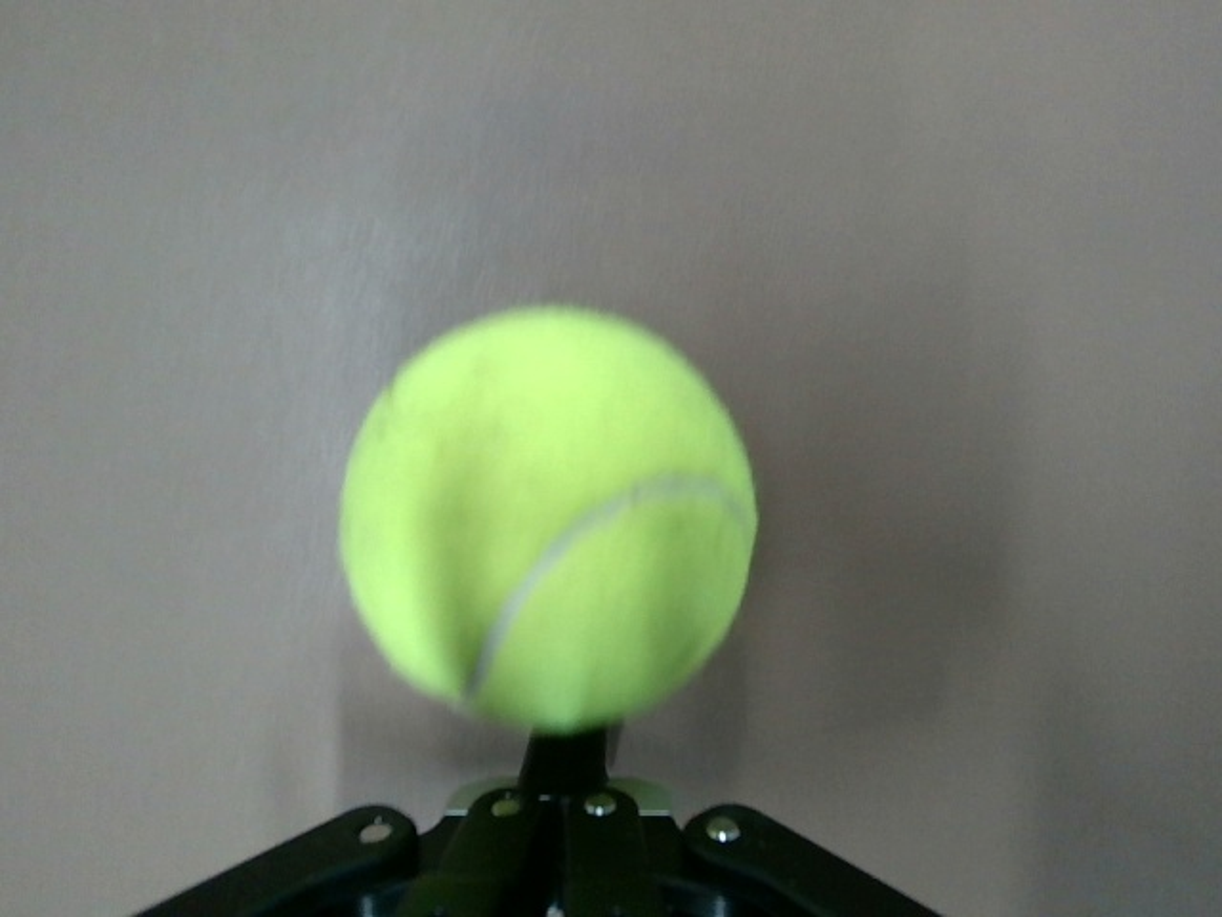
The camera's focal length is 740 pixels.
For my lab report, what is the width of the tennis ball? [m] 0.066 m
